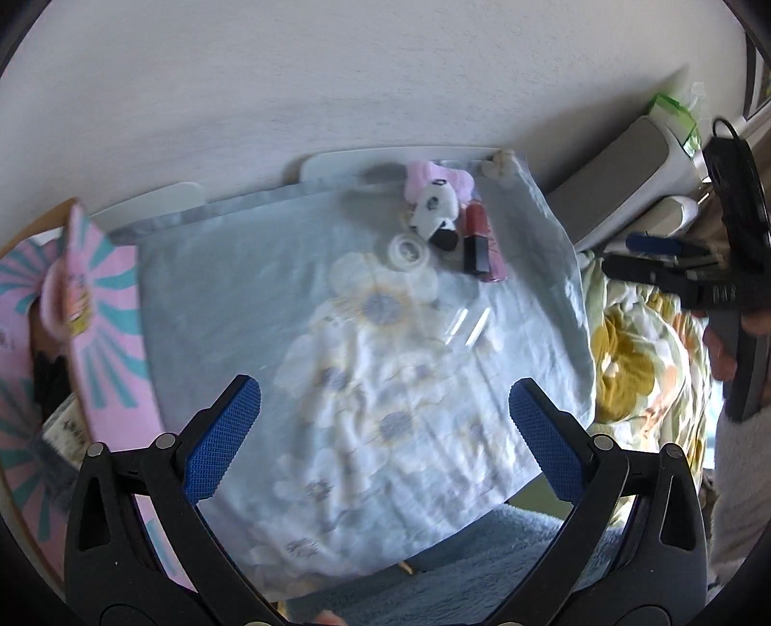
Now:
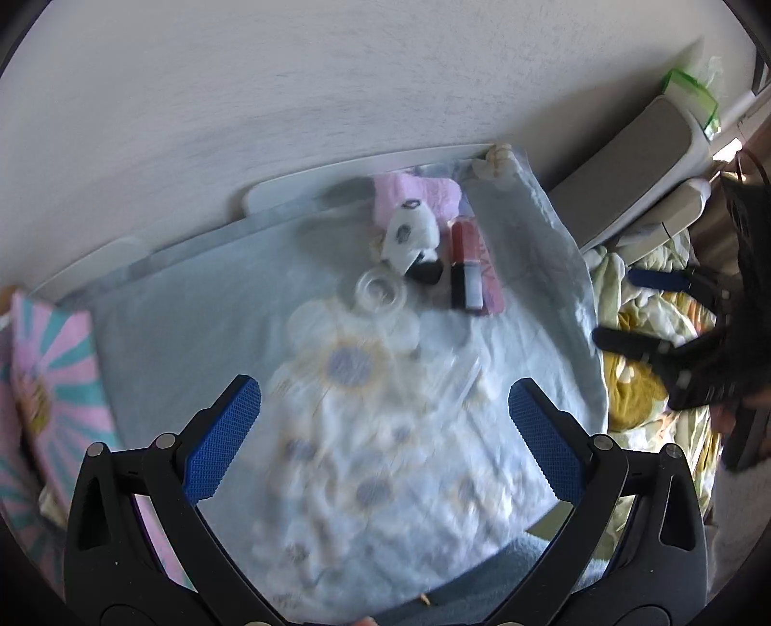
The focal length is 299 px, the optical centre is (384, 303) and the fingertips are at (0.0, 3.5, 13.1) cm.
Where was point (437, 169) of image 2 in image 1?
[454, 165]
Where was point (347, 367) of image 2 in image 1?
[379, 309]
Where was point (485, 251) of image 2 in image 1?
[490, 231]
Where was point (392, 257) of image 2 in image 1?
[419, 225]
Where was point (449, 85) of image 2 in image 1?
[472, 98]
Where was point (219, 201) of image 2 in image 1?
[277, 165]
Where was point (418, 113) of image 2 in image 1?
[446, 117]
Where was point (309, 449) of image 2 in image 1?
[342, 378]
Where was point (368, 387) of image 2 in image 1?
[396, 327]
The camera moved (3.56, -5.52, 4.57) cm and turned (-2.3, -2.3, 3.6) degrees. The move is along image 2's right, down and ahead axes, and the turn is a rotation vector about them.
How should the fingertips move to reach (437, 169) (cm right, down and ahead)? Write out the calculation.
In image 1: (454, 165)
Lens distortion: too large to triangulate
Estimated depth ≈ 29.5 cm
Right of the camera ≈ 5.8 cm
Down from the camera ≈ -14.4 cm
From the fingertips = (right, down, depth) - fingertips = (5.8, -14.4, 29.5) - (0.0, 3.5, 13.1) = (5.8, -17.9, 16.4) cm
If I closed now, would that point be between the fingertips? no
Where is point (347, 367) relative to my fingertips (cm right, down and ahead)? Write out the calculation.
In image 1: (379, 309)
Lens distortion: small
Corrected for the turn = (379, 309) rotated by (2.3, 2.3, -3.6) degrees = (391, 297)
Shift in y = 297 - 367 = -70 px
Pixels from centre = 297 - 303 = -6 px
Depth = (focal length × move down - pixels from centre × move ahead) / shift = (299 × (-5.52) - (-6) × 4.57) / (-70) = (-1650.48 - (-27.42)) / (-70) = -1623.06 / (-70) = 23.2 cm
Right of the camera ≈ -2.9 cm
Down from the camera ≈ 5.1 cm
From the fingertips = (right, down, depth) - fingertips = (-2.9, 5.1, 23.2) - (0.0, 3.5, 13.1) = (-2.9, 1.6, 10.1) cm
If I closed now, would that point be between the fingertips? no
